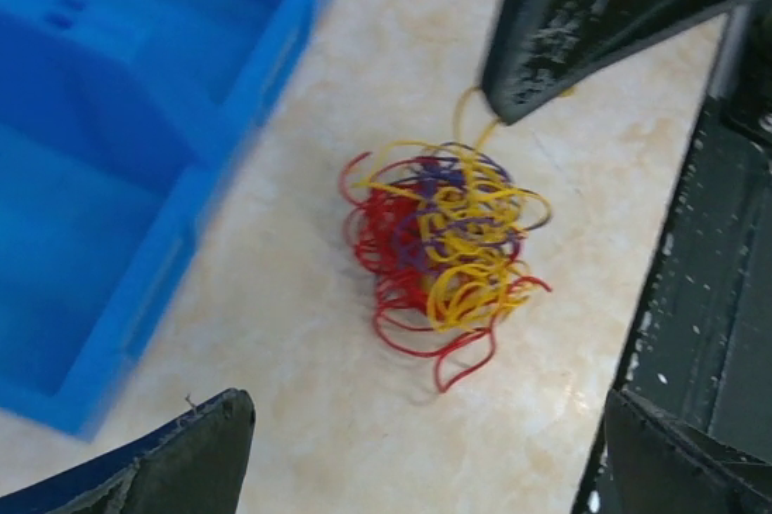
1. gripper to the blue bin at (41, 118): go left or go right?
Left
2. What is the remaining forward travel for the fingers to reach the blue bin at (41, 118)?
200 millimeters
